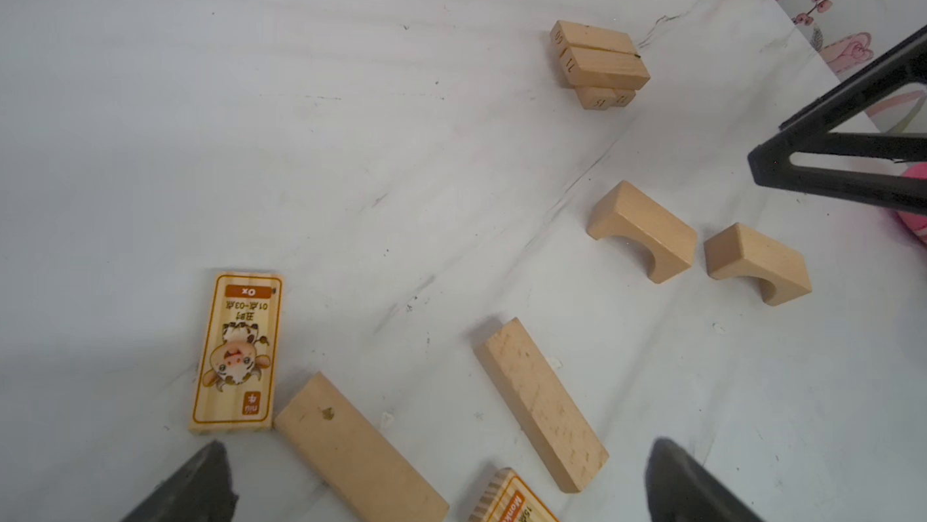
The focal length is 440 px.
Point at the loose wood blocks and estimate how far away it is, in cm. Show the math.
Position in the image: (540, 402)
Edge pixels: (516, 419), (564, 387)
Size in pixels = sqrt((564 - 516)^2 + (419 - 387)^2) = 58 px
Physical size: about 2.9 cm
Distance = focal length * physical size / size in pixels = 440 * 2.9 / 58 = 22.0 cm
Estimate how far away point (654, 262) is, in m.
0.288
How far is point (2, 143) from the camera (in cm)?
20.0
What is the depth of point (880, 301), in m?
0.378
